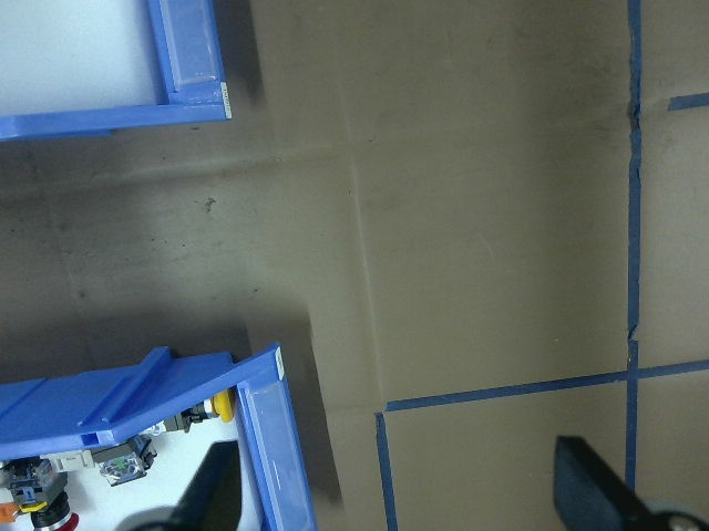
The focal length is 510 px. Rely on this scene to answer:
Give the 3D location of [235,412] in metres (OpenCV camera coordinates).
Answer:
(-0.106, 0.126, 0.438)

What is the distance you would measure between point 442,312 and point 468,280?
3.6 cm

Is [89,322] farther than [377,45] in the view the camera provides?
Yes

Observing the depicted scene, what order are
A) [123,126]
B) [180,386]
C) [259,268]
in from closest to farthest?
[123,126] → [180,386] → [259,268]

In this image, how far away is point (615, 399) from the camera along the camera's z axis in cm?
48.1

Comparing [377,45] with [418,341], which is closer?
[377,45]

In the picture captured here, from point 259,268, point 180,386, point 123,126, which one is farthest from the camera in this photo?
point 259,268

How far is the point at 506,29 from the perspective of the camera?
0.395 metres

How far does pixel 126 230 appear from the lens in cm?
43.0

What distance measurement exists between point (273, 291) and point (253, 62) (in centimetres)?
18.7

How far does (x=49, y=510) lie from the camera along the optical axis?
42.5 cm

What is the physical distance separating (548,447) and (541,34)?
0.370m

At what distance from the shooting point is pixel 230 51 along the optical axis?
1.295ft

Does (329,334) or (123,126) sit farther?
(329,334)

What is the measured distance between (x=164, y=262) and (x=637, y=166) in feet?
1.329

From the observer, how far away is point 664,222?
0.437 meters

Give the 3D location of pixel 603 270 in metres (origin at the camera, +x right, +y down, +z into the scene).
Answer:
(0.213, 0.005, 0.447)

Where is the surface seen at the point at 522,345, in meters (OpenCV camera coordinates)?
(0.148, 0.074, 0.464)

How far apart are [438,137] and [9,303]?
395 mm

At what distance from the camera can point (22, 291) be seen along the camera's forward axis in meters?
0.442

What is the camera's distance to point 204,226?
1.412 feet

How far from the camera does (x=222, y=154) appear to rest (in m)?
0.415

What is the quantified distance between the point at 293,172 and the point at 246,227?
0.201ft
